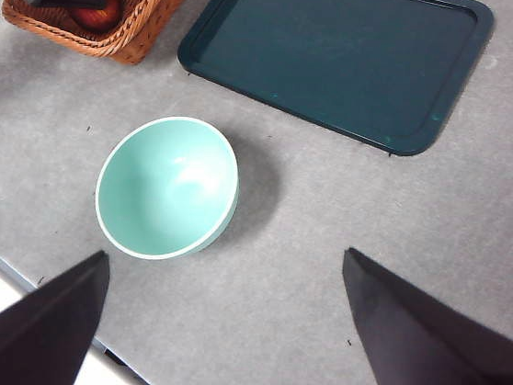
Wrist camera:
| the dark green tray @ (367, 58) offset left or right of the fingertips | right by 12.9 cm |
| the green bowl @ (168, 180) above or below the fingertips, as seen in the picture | above |
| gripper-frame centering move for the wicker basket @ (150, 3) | left by 7.4 cm, then up by 7.1 cm |
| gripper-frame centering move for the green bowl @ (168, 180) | left by 5.4 cm, then down by 8.2 cm |
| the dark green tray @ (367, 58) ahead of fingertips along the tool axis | 28.6 cm |
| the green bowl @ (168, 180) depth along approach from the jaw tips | 24.8 cm |
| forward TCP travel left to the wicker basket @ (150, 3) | 32.9 cm |
